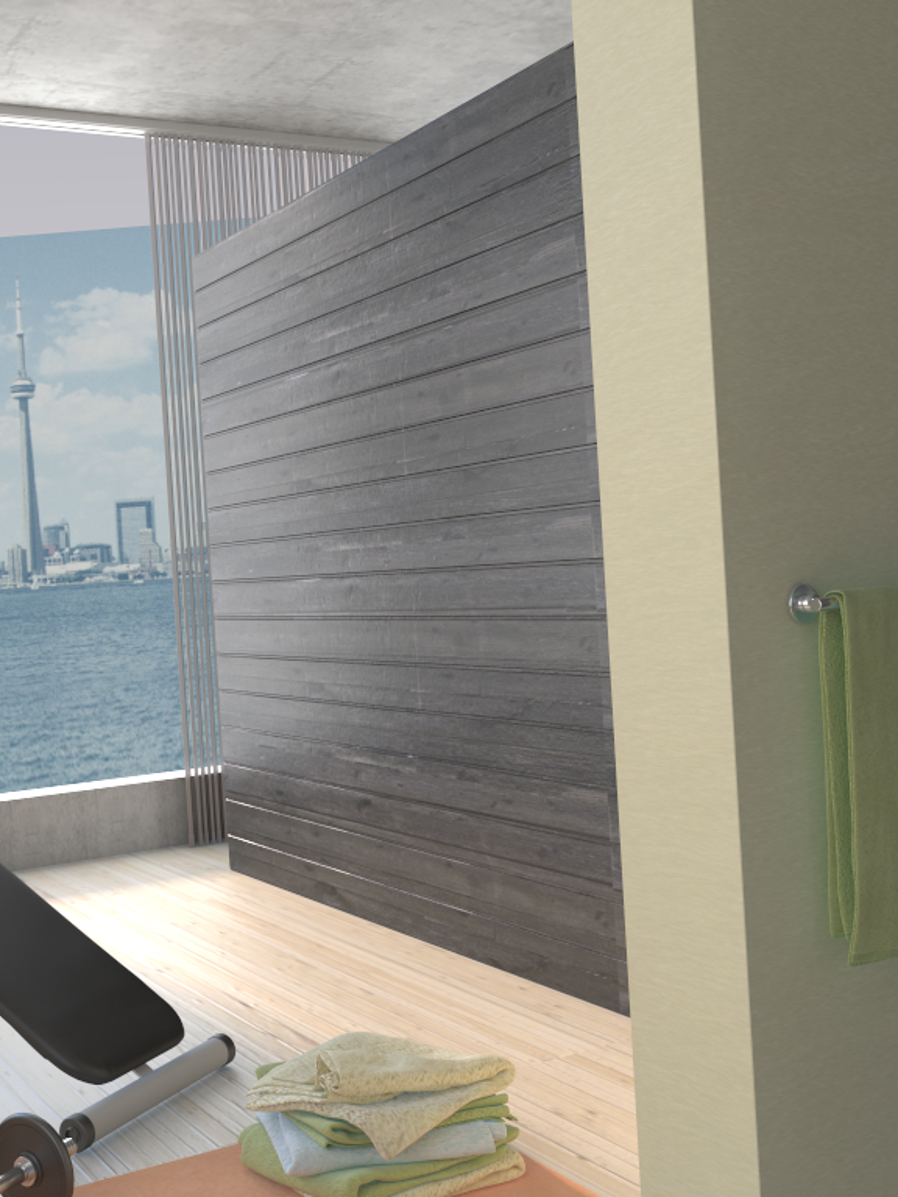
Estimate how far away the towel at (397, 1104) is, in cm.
240.5
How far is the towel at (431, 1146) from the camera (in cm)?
238.6
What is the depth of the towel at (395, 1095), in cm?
237.8
